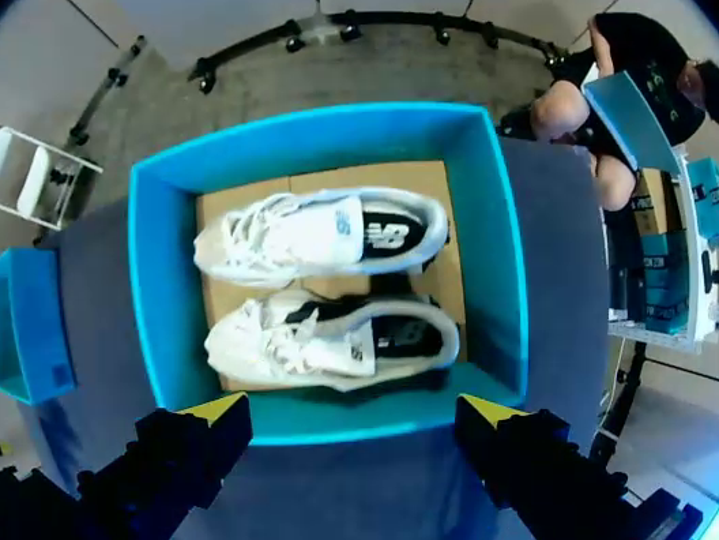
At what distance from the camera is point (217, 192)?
0.358 metres

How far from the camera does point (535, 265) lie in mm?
379

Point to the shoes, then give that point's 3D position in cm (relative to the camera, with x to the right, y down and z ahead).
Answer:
[309,239], at (-4.6, -2.9, 26.5)

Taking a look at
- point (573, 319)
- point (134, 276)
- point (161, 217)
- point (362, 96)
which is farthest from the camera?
point (362, 96)

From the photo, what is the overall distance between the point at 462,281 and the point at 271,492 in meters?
0.453

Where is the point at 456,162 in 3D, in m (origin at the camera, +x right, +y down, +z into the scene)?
(0.122, -0.136, 0.329)

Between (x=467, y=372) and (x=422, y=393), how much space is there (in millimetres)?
75

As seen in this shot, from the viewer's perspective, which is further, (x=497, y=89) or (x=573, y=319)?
(x=497, y=89)

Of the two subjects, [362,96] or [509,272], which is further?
[362,96]

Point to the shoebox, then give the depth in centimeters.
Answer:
(319, 179), 36.4 centimeters

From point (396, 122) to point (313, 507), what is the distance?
56.5cm

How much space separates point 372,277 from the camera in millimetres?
365

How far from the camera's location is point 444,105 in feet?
0.772

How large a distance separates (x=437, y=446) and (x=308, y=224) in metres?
0.365

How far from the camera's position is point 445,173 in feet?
1.216

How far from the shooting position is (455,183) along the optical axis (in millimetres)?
348

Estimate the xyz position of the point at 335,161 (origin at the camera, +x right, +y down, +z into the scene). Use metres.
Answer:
(-0.029, -0.136, 0.340)

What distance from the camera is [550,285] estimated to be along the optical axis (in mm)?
378

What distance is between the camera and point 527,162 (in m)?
0.385
